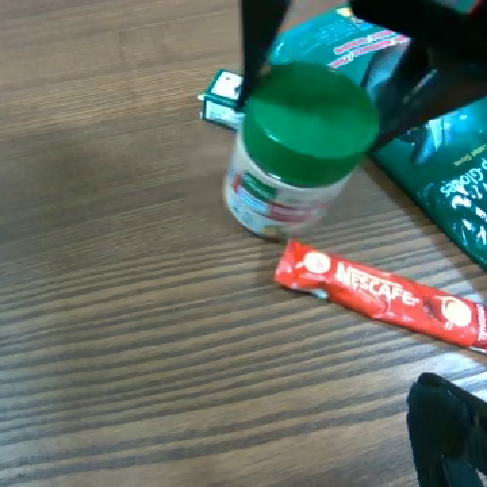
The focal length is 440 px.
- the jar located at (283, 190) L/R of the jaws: right
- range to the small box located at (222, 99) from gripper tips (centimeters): 25
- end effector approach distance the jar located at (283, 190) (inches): 6
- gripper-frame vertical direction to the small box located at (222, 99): up
